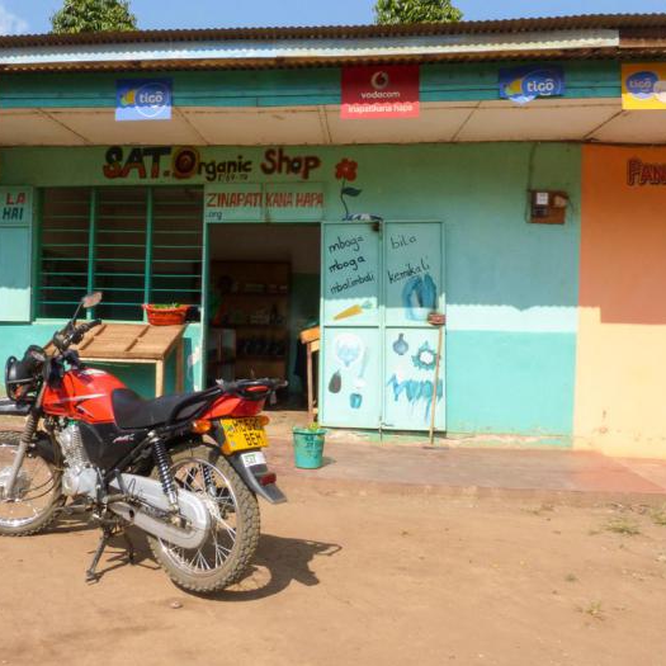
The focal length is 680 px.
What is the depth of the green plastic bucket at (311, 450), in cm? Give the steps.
Edges: (309, 426), (309, 469)
True span ≈ 36.7 cm
Span in the image = 469 − 426 = 43 px
Distance from the camera = focal length × true span / span in the image = 680 × 36.7 / 43 = 580.4 cm
